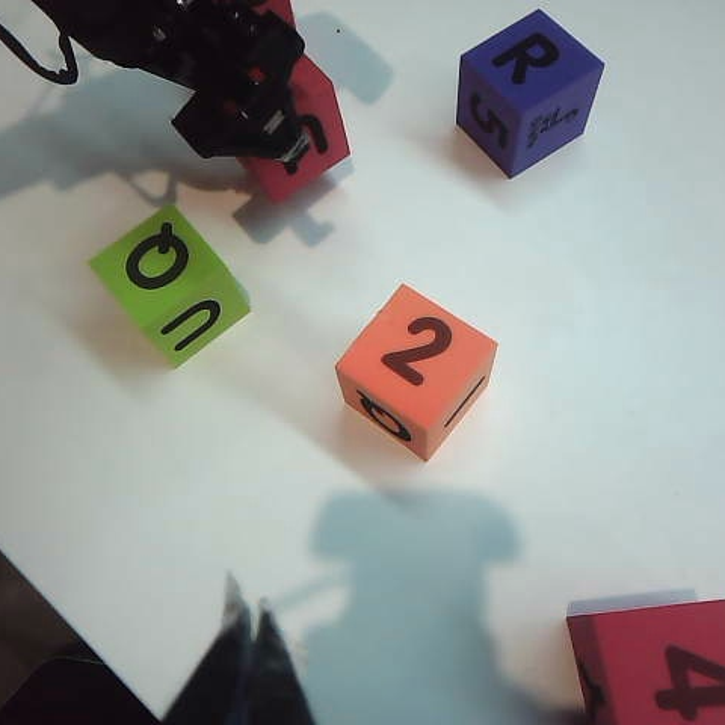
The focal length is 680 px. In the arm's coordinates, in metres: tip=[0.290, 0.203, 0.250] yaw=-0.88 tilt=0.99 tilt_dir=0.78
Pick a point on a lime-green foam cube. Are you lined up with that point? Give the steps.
Lime-green foam cube: at (162, 271)
Where the gripper would land if lowered vertically: (366, 665)
Offset right in the picture ≈ -0.093 m
Offset up in the picture ≈ 0.169 m
Picture right, in the arm's axes = (cos(yaw), sin(yaw)) = (cos(-0.88), sin(-0.88)) = (0.637, -0.771)
Picture up, in the arm's axes = (-sin(yaw), cos(yaw)) = (0.771, 0.637)
Move = offset right × picture right + offset up × picture up = -0.093 × (0.637, -0.771) + 0.169 × (0.771, 0.637) = (0.071, 0.179) m
Goal = tip + move = (0.290, 0.203) + (0.071, 0.179) = (0.361, 0.382) m
Length of the move = √(0.071² + 0.179²) = 0.193 m
Lined up (within 0.02 m)? 0.193 ≥ 0.02, so no
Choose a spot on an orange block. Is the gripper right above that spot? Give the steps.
Orange block: at (417, 366)
Where the gripper would land if lowered vertically: (366, 665)
Offset right in the picture ≈ 0.027 m
Offset up in the picture ≈ 0.115 m
Picture right, in the arm's axes = (cos(yaw), sin(yaw)) = (cos(-0.88), sin(-0.88)) = (0.637, -0.771)
Picture up, in the arm's axes = (-sin(yaw), cos(yaw)) = (0.771, 0.637)
Move = offset right × picture right + offset up × picture up = 0.027 × (0.637, -0.771) + 0.115 × (0.771, 0.637) = (0.106, 0.052) m
Goal = tip + move = (0.290, 0.203) + (0.106, 0.052) = (0.396, 0.255) m
Length of the move = √(0.106² + 0.052²) = 0.118 m
Lined up (within 0.02 m)? 0.118 ≥ 0.02, so no
